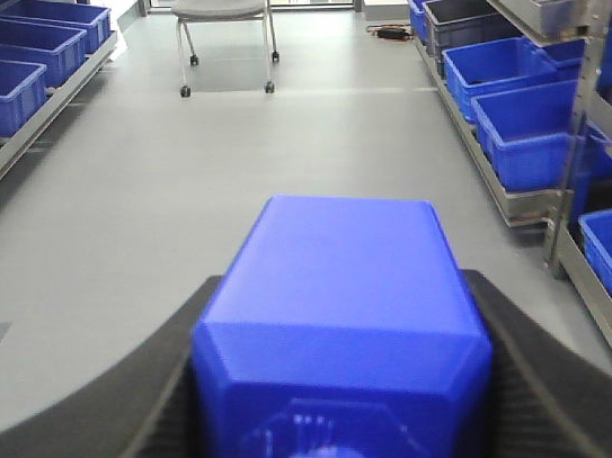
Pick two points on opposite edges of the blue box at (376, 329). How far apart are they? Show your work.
Physical span ~ 4.5 cm
Opposite edges: (195, 329), (484, 329)
Span in pixels = 484 - 195 = 289 px
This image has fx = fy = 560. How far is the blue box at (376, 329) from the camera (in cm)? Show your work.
Distance = focal length * physical span / span in pixels = 560 * 4.5 / 289 = 8.7 cm
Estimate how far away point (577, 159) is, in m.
1.46
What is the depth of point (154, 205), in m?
2.03
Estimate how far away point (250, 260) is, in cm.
10.7
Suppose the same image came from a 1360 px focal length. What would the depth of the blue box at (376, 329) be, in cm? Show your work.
Distance = focal length * physical span / span in pixels = 1360 * 4.5 / 289 = 21.2 cm
